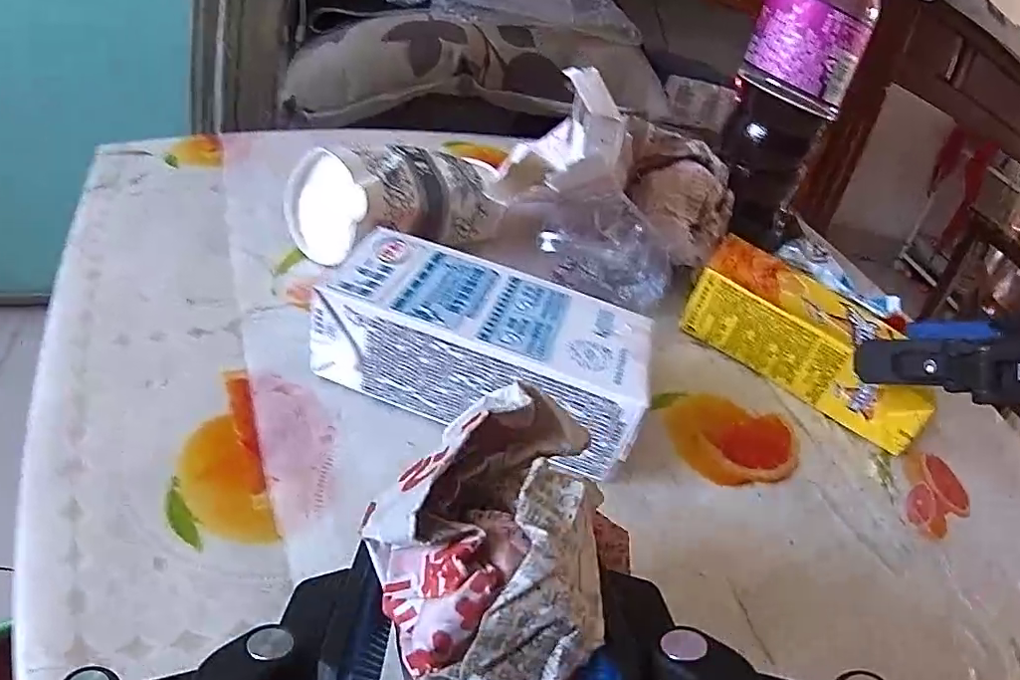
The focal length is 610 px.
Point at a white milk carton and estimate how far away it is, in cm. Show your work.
Position in the image: (424, 327)
Edge pixels: (315, 289), (647, 406)
Size in pixels = √((647 − 315)² + (406 − 289)²) = 352 px
Actual size ≈ 10.9 cm
Distance from the camera = focal length × actual size ÷ size in pixels = 610 × 10.9 ÷ 352 = 18.9 cm
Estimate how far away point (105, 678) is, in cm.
6.5
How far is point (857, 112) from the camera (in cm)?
44.8
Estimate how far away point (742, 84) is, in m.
0.299
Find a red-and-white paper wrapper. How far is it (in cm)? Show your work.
Position in the image: (479, 543)
Edge pixels: (383, 604), (594, 542)
Size in pixels = √((594 − 383)² + (604 − 542)²) = 220 px
Actual size ≈ 3.4 cm
Distance from the camera = focal length × actual size ÷ size in pixels = 610 × 3.4 ÷ 220 = 9.4 cm
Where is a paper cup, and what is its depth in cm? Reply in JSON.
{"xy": [346, 192], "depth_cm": 24.5}
